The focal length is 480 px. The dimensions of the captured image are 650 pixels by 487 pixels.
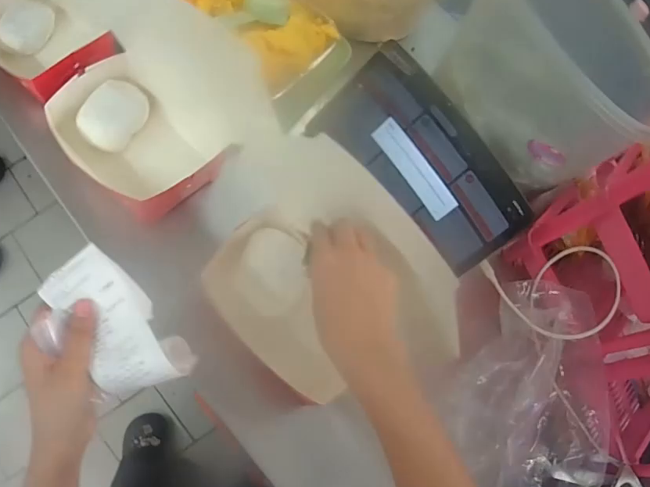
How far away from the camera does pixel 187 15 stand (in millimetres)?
402

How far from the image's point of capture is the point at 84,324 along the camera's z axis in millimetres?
317

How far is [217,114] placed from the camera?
47.4 cm

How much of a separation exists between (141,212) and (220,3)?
274 millimetres

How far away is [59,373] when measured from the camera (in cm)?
29.4

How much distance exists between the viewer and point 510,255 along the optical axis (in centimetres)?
62.6

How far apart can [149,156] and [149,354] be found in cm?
28.9

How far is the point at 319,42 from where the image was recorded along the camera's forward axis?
0.577 m

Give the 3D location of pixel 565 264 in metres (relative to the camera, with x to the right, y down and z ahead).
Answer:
(0.358, 0.024, 0.641)

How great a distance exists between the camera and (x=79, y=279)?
31.5 cm

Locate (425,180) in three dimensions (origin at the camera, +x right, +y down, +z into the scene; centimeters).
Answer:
(11.6, -7.0, 53.5)

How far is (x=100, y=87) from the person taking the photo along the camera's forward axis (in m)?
0.494

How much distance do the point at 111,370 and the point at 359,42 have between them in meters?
0.558

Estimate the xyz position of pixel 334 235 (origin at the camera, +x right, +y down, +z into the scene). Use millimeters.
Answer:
(8, -6, 388)

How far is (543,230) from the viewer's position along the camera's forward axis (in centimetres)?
54.8
